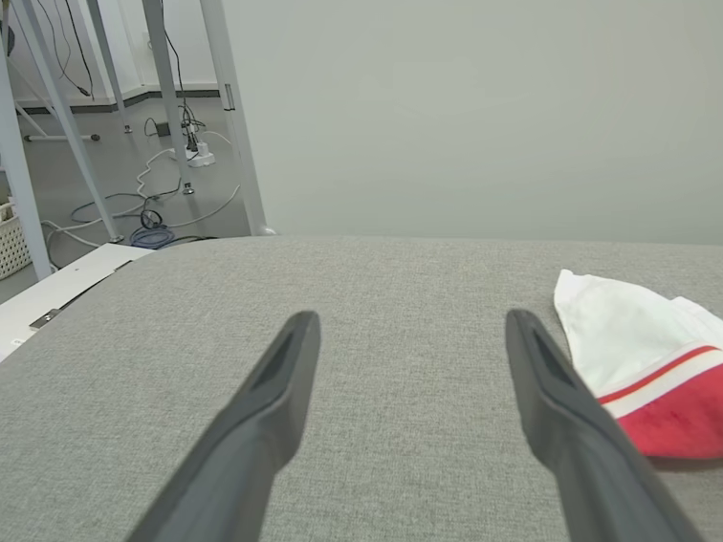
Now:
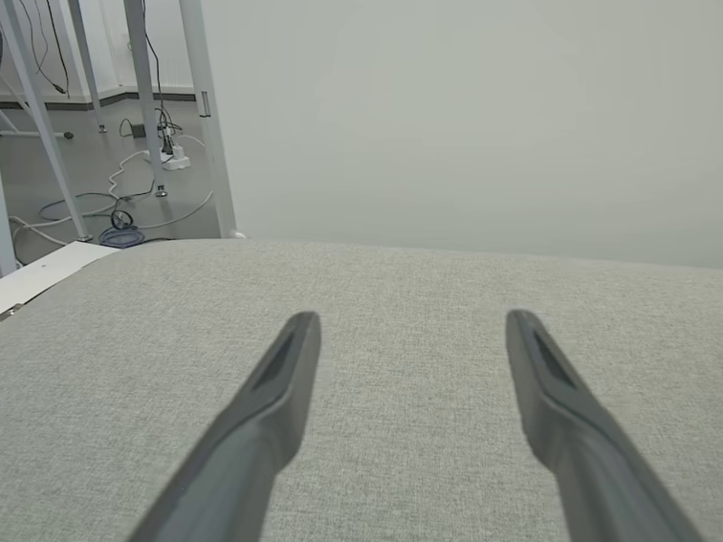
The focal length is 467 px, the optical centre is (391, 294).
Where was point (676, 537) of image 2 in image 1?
on the gripper
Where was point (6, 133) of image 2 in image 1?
[35, 138]
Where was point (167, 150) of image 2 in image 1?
[192, 147]
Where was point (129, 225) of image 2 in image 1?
[158, 224]
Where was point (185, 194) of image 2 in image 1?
[211, 191]
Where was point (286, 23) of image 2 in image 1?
[309, 6]
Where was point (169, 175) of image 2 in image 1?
[195, 172]
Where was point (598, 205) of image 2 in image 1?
[647, 183]
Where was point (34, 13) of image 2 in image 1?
[55, 17]
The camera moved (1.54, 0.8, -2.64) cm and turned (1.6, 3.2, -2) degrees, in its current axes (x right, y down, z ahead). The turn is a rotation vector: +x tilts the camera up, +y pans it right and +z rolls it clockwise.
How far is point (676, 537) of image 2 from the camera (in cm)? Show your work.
Same point in image 1: it moves with the camera, so can't triangulate
Estimated depth ≈ 5.8 cm
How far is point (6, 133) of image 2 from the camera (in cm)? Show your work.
Same point in image 1: (35, 138)
Lens distortion: too large to triangulate
Estimated depth ≈ 222.5 cm
